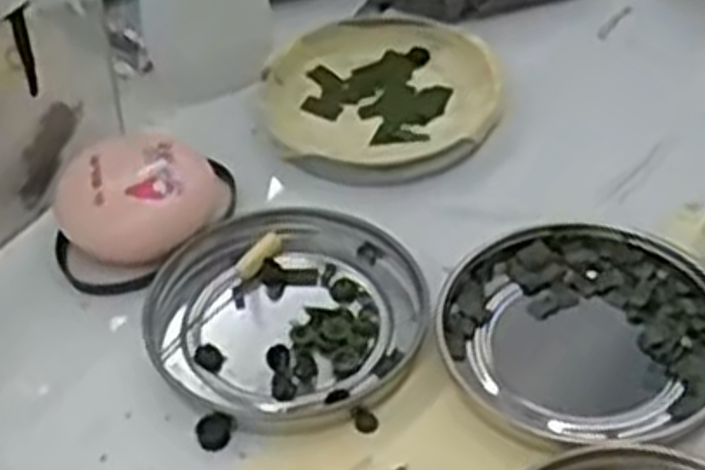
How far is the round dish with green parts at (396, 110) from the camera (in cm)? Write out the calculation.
Endpoints: (257, 100), (503, 99)
Physical span ≈ 8.4 cm
Span in the image = √((503 − 257)² + (100 − 99)²) = 246 px
Focal length ≈ 1200 px
Depth = focal length × physical span / span in the image = 1200 × 8.4 / 246 = 41.0 cm
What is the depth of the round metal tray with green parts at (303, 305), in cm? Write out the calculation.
Endpoints: (141, 318), (429, 318)
Physical span ≈ 8.3 cm
Span in the image = 429 − 141 = 288 px
Depth = focal length × physical span / span in the image = 1200 × 8.3 / 288 = 34.6 cm
